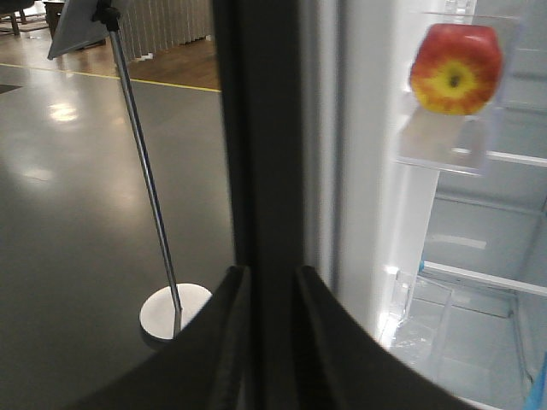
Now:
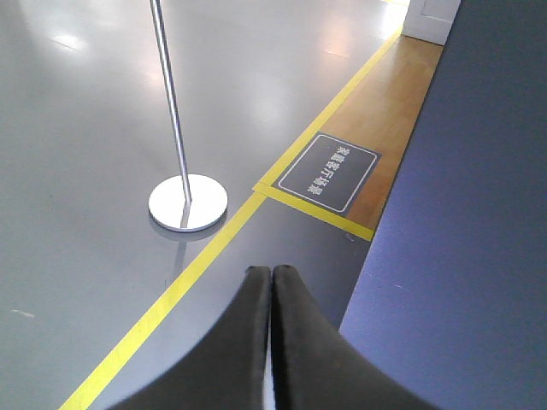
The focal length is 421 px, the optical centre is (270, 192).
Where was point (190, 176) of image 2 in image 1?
[178, 285]
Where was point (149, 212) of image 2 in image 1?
[143, 329]
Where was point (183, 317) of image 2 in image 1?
out of view
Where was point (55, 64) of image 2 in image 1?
[34, 199]
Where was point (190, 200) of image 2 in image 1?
[179, 309]
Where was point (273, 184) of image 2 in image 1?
hidden
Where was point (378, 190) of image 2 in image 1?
hidden
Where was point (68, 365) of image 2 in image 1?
out of view
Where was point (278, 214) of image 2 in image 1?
hidden
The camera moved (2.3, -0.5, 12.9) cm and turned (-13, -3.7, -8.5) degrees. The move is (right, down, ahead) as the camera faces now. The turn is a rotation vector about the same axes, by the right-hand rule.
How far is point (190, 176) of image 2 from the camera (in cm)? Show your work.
In image 1: (178, 285)
Lens distortion: small
With the camera's turn undone = (178, 285) rotated by (13, 3.7, 8.5) degrees = (202, 176)
Shift in x = 202 − 190 = 12 px
Pixels from centre = 202 − 270 = -68 px
Depth = (focal length × move right − pixels from centre × move ahead) / shift = (421 × 2.3 − (-68) × 12.9) / 12 = (968.3 − (-877.2)) / 12 = 1845.5 / 12 = 153.8 cm
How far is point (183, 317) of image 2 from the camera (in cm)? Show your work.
In image 1: out of view, so can't triangulate
Depth ≈ 119.1 cm
